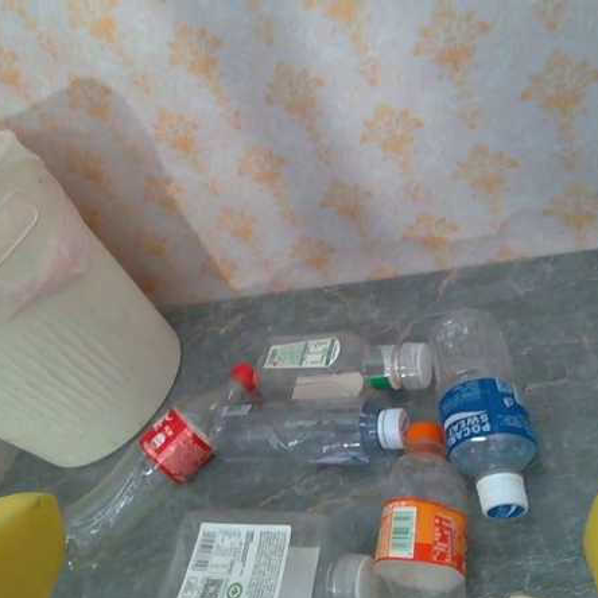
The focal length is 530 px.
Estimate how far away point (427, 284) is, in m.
0.560
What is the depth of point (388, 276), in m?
0.598
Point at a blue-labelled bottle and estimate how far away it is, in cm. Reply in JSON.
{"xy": [492, 443], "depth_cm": 35.6}
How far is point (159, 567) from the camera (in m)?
0.473
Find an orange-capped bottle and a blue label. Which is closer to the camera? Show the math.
Orange-capped bottle: at (419, 559), depth ≈ 32.7 cm
Blue label: at (482, 407), depth ≈ 36.7 cm
Depths: 32.7 < 36.7
Closer: orange-capped bottle
